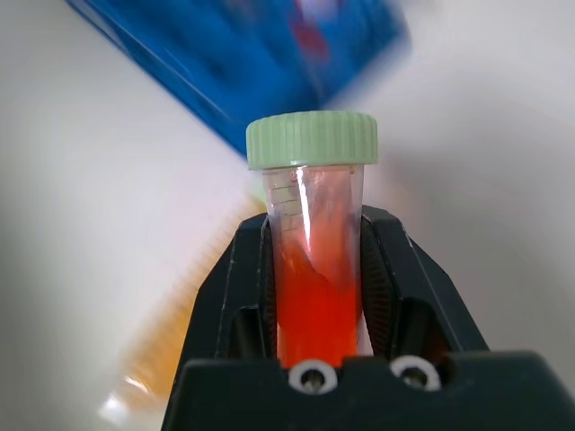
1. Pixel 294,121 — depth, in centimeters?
Its depth is about 8.2 centimeters.
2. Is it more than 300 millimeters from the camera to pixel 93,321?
no
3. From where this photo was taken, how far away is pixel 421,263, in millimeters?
I'd estimate 71 millimeters.
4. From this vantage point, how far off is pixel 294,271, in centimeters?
The camera is 8.6 centimeters from pixel 294,271.
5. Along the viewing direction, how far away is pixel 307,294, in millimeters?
Pixel 307,294 sits about 85 millimeters away.
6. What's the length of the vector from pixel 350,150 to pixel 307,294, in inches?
Looks like 1.4 inches.
